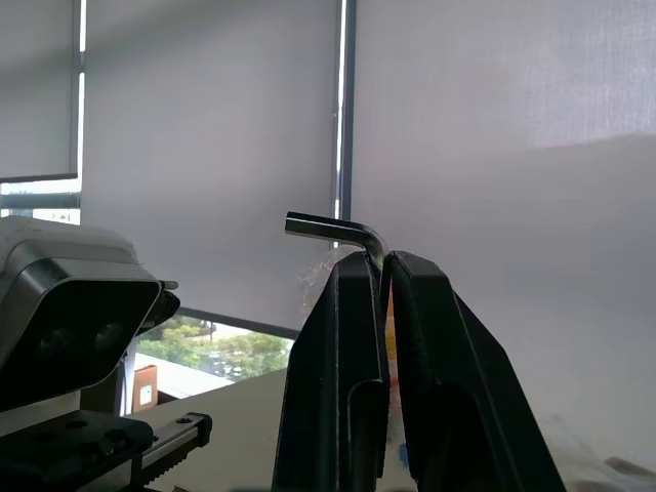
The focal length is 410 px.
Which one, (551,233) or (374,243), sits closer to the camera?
(374,243)

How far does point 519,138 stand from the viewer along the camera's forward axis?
0.599 m

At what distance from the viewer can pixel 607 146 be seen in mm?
536

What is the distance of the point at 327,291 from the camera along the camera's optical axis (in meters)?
0.077

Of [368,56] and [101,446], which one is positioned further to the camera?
[368,56]

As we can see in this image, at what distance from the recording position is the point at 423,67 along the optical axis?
687mm

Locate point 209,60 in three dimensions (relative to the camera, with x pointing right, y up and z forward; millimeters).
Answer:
(-264, 432, 923)

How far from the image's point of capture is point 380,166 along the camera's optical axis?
0.744 m

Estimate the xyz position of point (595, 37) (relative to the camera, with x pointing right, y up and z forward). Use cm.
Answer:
(36.9, 28.6, 53.8)

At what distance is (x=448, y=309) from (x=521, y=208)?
0.603m

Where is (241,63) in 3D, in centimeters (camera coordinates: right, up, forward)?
(-18.2, 40.8, 88.2)

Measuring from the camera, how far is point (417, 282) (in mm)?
74

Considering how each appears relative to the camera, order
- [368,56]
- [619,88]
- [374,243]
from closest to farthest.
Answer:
1. [374,243]
2. [619,88]
3. [368,56]

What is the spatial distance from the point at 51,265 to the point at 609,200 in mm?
634

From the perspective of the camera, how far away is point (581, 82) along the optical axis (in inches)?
21.61

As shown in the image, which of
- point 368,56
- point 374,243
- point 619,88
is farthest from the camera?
point 368,56

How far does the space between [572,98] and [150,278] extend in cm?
62.8

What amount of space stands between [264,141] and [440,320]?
2.773ft

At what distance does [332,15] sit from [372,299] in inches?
33.25

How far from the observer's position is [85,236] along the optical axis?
118 millimetres

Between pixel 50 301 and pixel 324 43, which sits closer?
pixel 50 301

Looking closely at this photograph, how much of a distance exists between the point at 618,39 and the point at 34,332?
694mm

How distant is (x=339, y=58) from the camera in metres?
0.775
